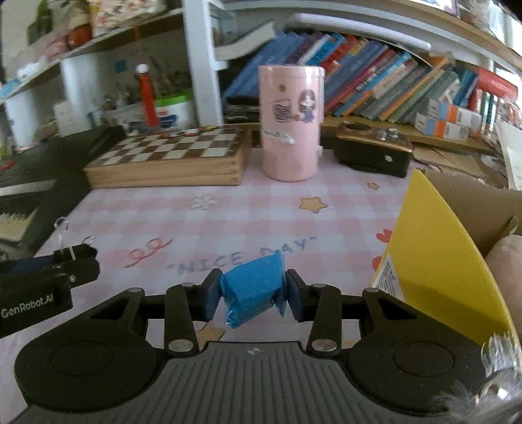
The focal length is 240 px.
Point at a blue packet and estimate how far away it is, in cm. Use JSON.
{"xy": [253, 288], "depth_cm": 12.1}
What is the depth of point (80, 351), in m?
0.04
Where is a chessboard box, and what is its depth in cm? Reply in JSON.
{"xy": [170, 163], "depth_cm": 33.5}
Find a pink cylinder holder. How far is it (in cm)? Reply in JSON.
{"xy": [290, 124], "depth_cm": 29.5}
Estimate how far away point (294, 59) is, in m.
0.42
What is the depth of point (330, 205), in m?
0.30
